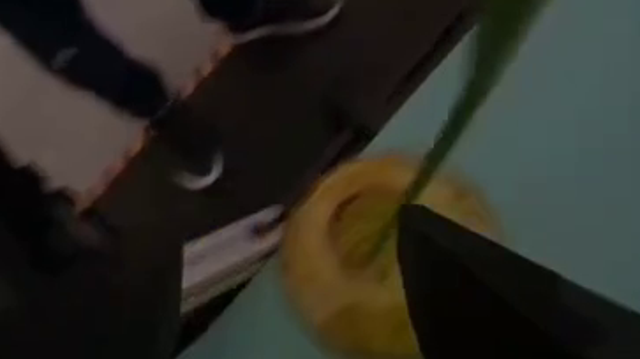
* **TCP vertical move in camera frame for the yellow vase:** down
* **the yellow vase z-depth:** 177 mm
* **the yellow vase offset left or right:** 22 mm to the right
